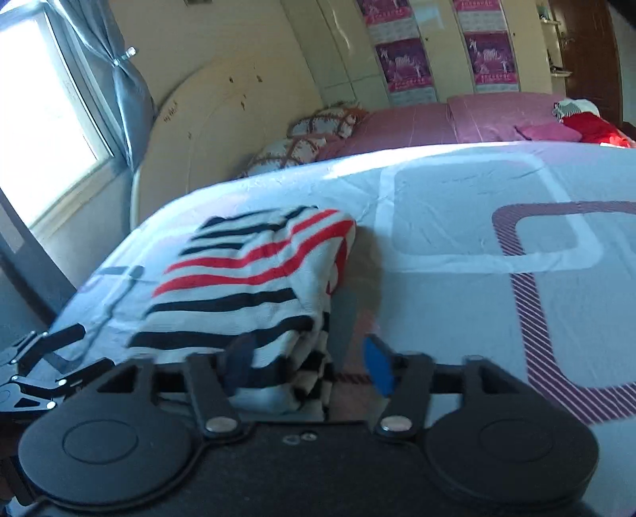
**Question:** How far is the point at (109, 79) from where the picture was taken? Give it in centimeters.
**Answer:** 75.8 centimeters

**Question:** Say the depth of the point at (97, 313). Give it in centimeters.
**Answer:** 42.1 centimeters

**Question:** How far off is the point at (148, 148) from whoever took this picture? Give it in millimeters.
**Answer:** 919 millimeters

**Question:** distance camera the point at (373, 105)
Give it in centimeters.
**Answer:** 224.8 centimeters

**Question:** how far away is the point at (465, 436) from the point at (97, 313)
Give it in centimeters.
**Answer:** 55.4 centimeters

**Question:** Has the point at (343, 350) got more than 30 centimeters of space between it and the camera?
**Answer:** no

